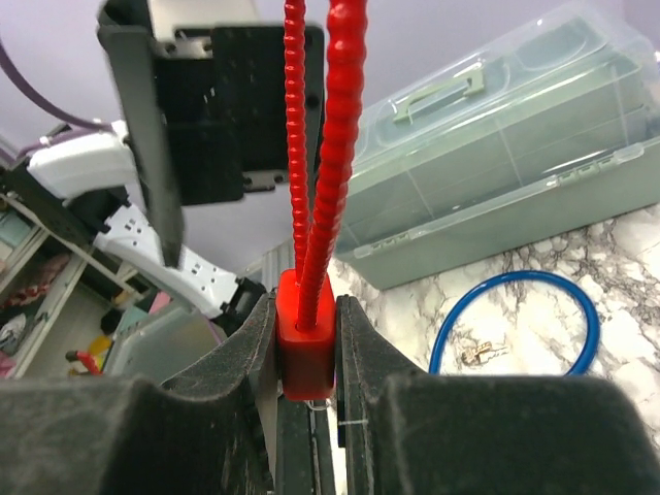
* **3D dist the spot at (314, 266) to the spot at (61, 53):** 79 centimetres.
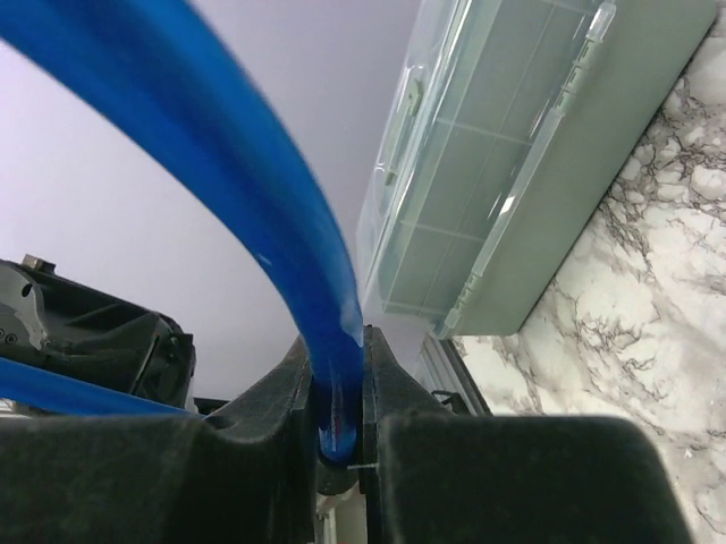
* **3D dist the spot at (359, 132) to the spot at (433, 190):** 34 centimetres.
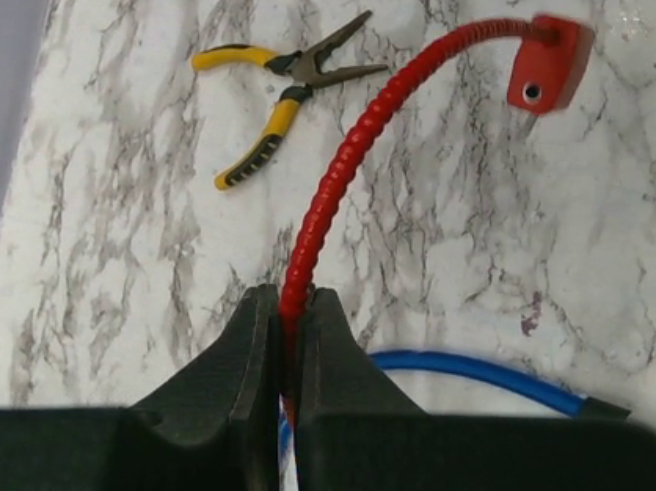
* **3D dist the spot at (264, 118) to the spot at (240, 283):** 12 centimetres.
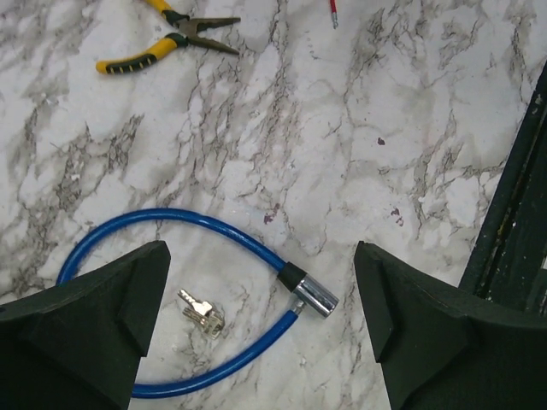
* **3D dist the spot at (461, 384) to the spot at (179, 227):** 30 centimetres.
